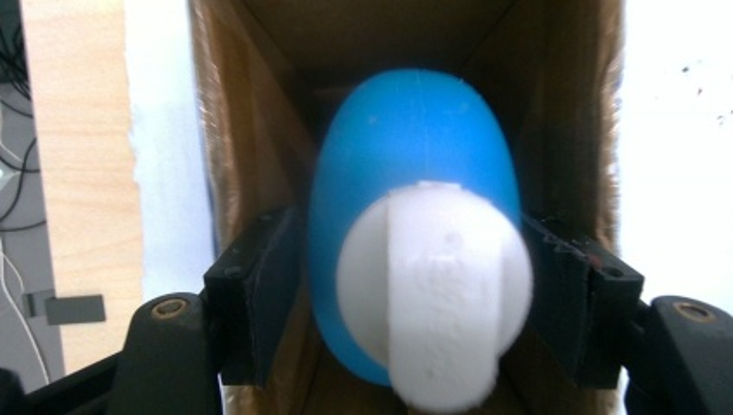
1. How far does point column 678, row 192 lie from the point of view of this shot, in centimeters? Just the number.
25.0
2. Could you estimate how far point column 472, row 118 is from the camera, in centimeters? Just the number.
8.1
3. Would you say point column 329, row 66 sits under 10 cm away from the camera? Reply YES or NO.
NO.
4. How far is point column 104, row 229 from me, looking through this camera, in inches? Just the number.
11.0
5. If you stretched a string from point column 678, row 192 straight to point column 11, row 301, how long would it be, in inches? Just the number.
54.1
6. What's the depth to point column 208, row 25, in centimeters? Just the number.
8.8
